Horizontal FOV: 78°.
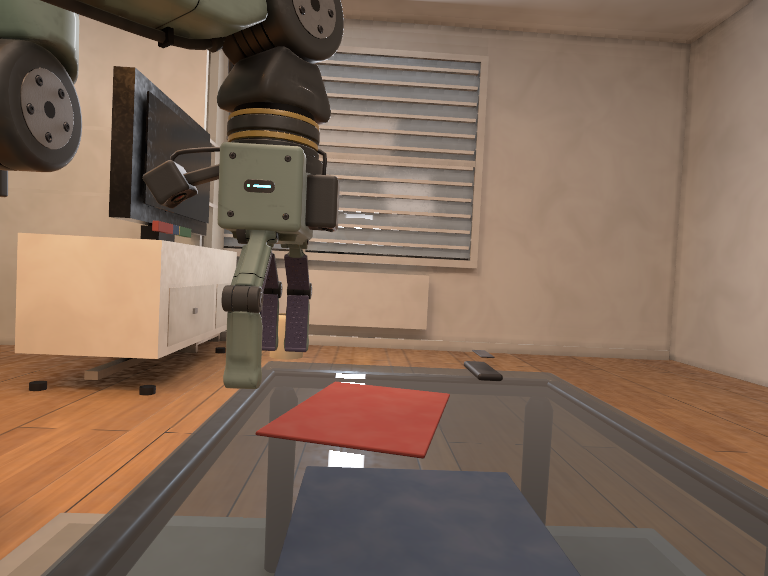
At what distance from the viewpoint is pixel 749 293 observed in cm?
330.1

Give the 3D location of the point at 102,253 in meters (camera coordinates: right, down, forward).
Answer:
(-1.266, -0.155, 2.136)

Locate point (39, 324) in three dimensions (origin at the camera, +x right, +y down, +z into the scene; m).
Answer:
(-1.548, 0.164, 2.135)

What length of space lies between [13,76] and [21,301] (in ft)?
7.234

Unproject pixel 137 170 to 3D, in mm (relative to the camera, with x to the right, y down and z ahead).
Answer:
(-1183, -564, 2280)

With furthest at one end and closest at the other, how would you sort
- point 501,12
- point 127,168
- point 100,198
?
1. point 501,12
2. point 100,198
3. point 127,168

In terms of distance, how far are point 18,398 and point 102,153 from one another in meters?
1.873

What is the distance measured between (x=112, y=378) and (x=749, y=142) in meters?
4.373

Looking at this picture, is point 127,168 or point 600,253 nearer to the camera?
point 127,168

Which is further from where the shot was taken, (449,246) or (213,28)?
(449,246)

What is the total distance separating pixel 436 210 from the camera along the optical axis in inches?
154.54

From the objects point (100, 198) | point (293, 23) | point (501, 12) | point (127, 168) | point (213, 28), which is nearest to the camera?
point (213, 28)

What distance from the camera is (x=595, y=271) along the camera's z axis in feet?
13.356

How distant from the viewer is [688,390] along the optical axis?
289.6cm

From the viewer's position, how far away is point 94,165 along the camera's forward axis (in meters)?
3.255

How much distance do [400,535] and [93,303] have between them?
2.230 metres

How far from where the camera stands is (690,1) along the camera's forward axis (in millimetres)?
3445

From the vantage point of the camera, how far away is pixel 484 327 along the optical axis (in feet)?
13.273

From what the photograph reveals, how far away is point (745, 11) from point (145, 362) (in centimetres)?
481.8

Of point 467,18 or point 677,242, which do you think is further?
point 677,242

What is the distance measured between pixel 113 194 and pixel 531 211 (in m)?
3.106

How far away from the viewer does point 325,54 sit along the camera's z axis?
326mm

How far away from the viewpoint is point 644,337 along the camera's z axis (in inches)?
161.75
